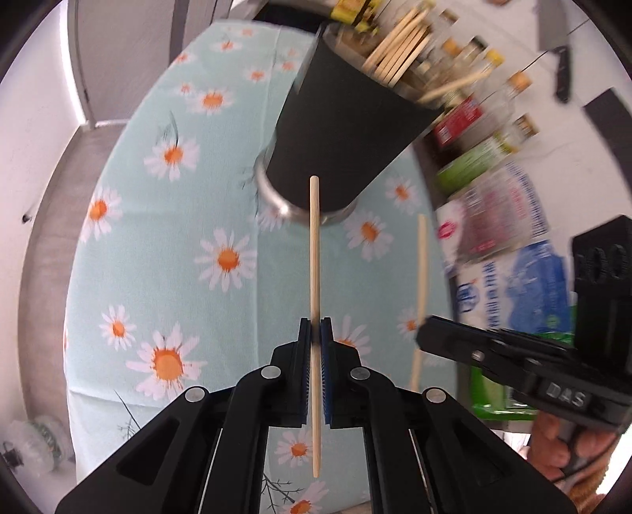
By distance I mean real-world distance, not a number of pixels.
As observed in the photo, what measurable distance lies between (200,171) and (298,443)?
0.28 m

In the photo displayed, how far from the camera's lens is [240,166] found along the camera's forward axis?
235 mm

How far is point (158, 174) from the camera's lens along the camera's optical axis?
19.7 centimetres

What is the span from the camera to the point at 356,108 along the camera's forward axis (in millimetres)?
123

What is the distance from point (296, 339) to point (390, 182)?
0.24 m

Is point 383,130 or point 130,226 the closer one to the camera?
point 383,130

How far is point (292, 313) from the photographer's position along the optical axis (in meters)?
0.21

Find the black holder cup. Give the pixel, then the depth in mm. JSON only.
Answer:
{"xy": [348, 129], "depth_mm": 139}

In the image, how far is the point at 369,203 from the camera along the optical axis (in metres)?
0.29

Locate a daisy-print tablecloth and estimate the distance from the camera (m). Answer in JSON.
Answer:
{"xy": [166, 276], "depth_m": 0.178}

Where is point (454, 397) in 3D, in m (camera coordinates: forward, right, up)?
(0.253, 0.183, -0.176)

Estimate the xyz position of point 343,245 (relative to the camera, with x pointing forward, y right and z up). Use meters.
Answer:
(0.254, 0.026, 0.020)

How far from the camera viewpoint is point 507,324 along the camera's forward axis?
22.9cm

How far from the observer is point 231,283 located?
0.654 ft

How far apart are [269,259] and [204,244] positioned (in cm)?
6.2

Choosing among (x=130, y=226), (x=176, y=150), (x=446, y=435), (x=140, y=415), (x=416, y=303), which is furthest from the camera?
(x=416, y=303)

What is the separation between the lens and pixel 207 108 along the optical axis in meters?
0.24

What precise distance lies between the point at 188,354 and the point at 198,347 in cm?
1.1

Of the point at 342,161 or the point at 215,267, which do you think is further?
the point at 215,267
